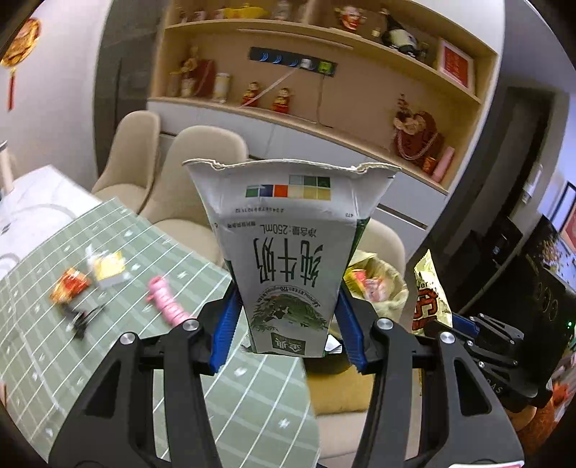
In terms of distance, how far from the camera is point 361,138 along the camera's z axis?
1.058m

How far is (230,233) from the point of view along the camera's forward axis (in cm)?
8.7

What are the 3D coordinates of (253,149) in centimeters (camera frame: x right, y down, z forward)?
(-14.6, -37.1, 97.3)

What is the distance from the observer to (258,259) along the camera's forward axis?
0.306 ft

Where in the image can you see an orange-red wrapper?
(69,286)

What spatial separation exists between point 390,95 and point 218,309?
47.92 inches

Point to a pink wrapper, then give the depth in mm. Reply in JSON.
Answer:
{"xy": [165, 298], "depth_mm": 320}

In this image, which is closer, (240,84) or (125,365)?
(125,365)

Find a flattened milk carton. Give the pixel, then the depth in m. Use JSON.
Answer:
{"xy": [288, 260], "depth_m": 0.093}

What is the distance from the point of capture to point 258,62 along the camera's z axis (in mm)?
969

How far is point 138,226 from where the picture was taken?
0.457 meters

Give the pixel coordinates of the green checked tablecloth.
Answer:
(78, 366)

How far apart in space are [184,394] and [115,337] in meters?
0.348

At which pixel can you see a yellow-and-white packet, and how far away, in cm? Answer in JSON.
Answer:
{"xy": [108, 270], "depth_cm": 30.9}

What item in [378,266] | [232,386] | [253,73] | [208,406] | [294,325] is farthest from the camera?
[253,73]

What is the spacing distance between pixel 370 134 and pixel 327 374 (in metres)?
1.095

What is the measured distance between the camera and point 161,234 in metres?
0.462

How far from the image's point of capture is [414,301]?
5.135ft

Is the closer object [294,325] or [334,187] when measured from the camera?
[334,187]

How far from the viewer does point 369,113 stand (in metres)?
0.980

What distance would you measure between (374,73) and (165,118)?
115.2cm

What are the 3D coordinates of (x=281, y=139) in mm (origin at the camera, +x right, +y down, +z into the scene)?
(-16, -396, 910)
